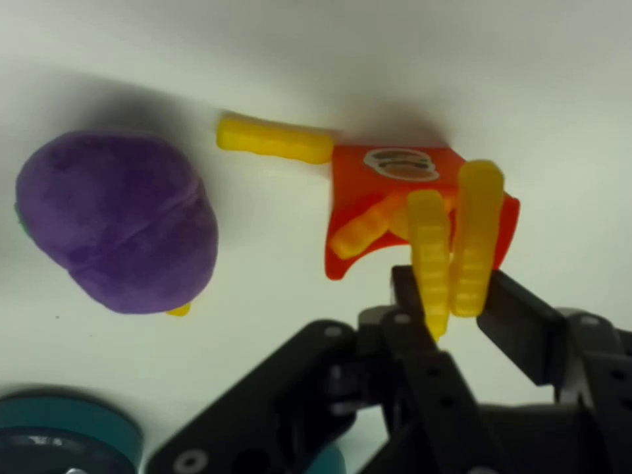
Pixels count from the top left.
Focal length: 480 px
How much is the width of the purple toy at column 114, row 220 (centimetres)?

8.1 centimetres

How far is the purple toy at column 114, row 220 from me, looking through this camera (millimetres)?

180 millimetres

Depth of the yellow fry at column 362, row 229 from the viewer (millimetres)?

199 millimetres

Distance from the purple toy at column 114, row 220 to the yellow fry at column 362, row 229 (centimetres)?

9.4 centimetres

